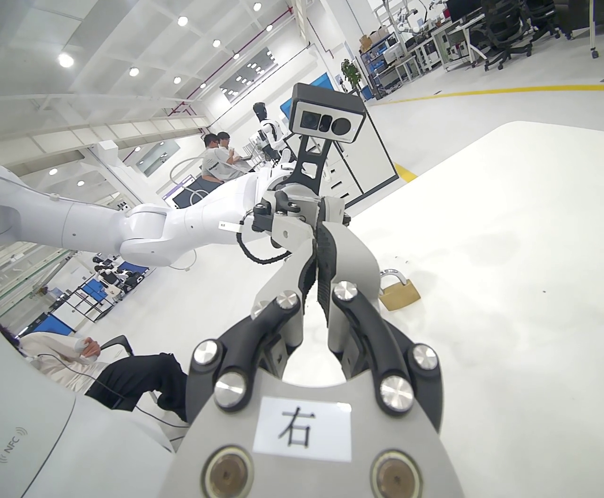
Q: Range to the brass padlock located at (398,292)?
A: Around 0.28 m.
Q: Say which is nearer to the lens: pixel (466,313) or pixel (98,62).
A: Closer: pixel (466,313)
Q: depth from camera for pixel (105,152)
A: 3.98 m or so.
Q: Quick one: depth of pixel (161,150)?
A: Approximately 5.75 m.
